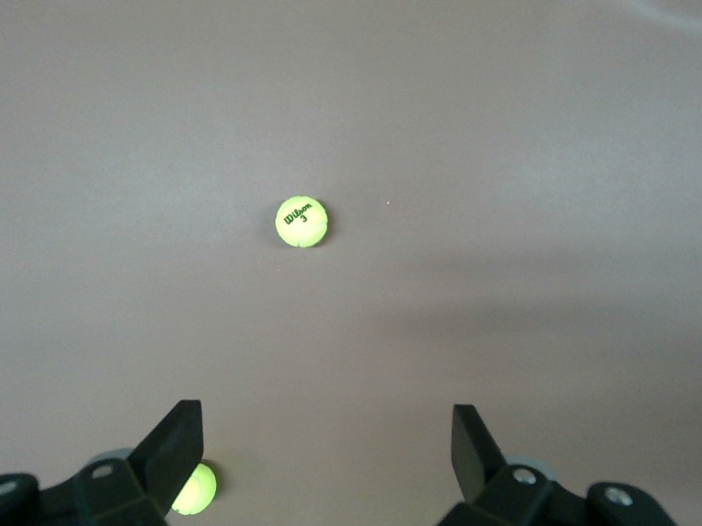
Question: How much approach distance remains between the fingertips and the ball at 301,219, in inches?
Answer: 15.5 in ahead.

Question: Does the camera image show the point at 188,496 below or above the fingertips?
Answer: In the camera image, the point at 188,496 is below the fingertips.

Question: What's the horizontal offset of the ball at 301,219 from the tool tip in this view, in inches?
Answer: For the ball at 301,219: 2.3 in left.

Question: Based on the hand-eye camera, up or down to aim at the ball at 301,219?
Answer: Up, toward the ball at 301,219.

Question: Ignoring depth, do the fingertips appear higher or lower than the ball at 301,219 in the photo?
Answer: The fingertips are lower in the photo.

